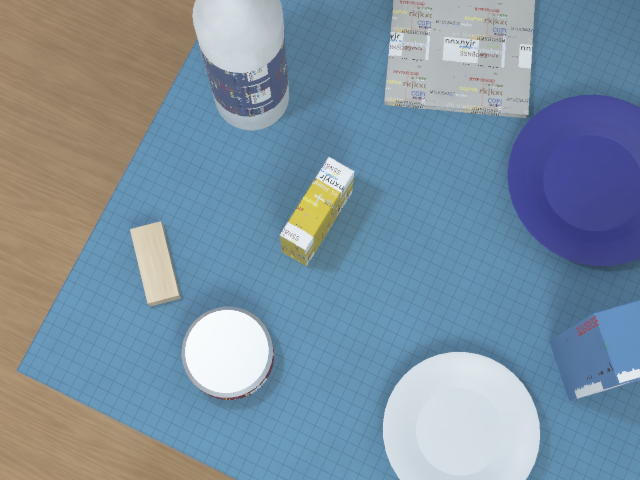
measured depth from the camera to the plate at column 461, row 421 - 97.7 cm
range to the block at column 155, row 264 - 99.9 cm
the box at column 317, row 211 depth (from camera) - 95.2 cm
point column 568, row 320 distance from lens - 100.3 cm
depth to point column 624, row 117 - 103.6 cm
